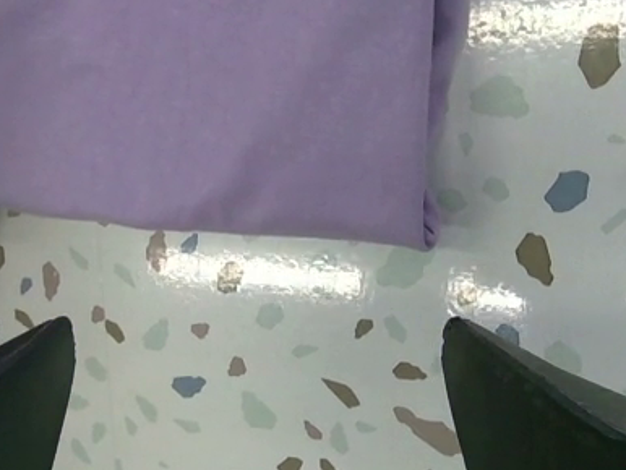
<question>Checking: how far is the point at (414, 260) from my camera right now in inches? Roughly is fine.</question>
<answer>10</answer>
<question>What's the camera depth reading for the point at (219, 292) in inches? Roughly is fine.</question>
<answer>11</answer>
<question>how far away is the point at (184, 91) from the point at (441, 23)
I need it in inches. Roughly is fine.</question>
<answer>4</answer>
